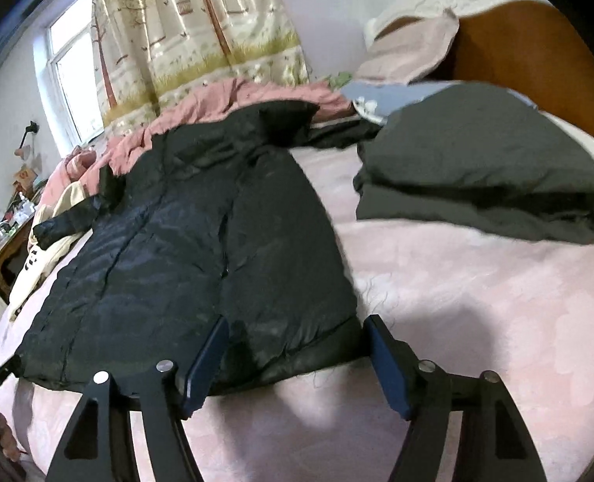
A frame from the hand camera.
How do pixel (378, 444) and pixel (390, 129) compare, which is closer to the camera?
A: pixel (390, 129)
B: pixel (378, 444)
B
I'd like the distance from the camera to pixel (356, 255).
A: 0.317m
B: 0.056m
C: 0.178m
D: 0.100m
C
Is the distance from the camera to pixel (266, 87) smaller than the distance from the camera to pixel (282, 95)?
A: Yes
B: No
B
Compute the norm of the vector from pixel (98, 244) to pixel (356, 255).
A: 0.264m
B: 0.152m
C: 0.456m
C
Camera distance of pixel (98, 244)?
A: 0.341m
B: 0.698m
A
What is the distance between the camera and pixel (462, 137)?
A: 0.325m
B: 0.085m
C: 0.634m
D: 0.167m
D
